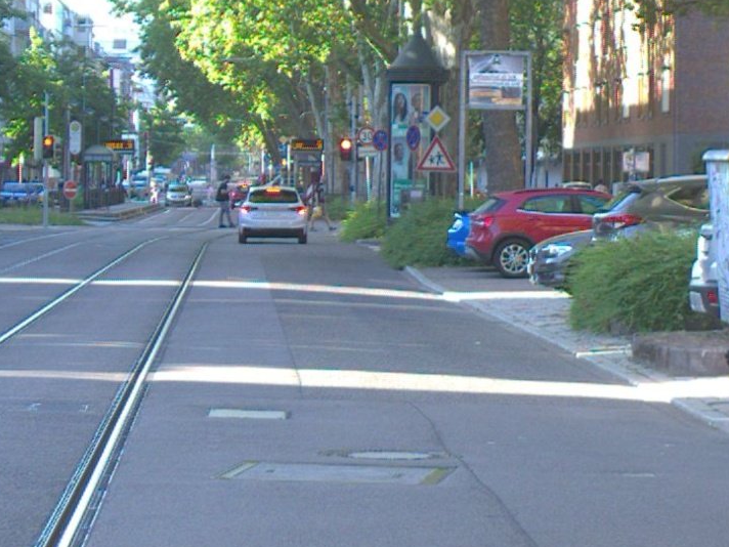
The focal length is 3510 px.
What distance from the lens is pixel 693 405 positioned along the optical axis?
25577 millimetres

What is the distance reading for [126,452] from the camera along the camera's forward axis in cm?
1997

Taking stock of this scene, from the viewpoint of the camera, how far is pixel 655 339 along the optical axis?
34.2 metres

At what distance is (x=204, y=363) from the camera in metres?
28.7

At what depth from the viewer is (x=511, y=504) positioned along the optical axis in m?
16.5

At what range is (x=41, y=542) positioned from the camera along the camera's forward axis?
14.7 meters

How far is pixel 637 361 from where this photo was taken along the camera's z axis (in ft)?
102

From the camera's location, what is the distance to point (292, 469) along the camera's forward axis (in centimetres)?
1849

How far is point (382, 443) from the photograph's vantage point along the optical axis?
20.6 metres
